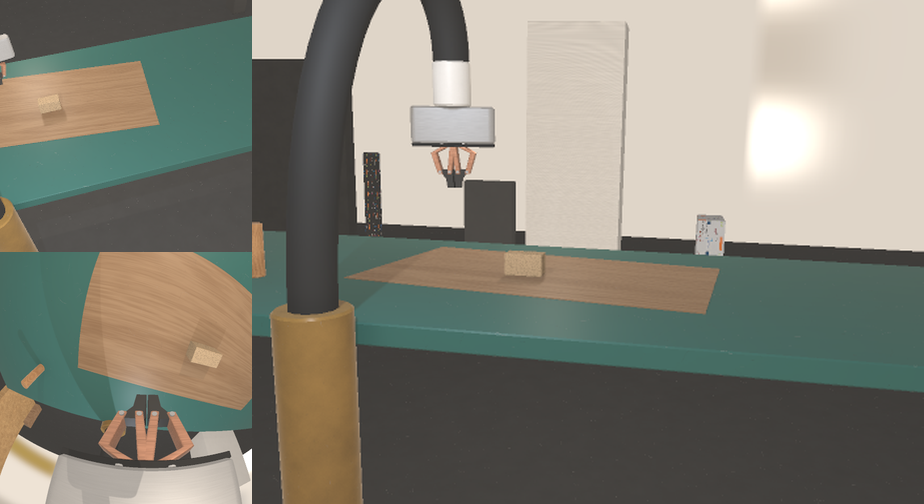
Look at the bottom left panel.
the cylinder seen at (x=33, y=376) forward offset from the fingertips along the gripper's axis: 0.087 meters
left or right from the gripper to the box seen at (x=203, y=354): right
required lateral move for the cylinder seen at (x=33, y=376): left
TCP to the box seen at (x=203, y=354) along tool axis: 0.107 meters
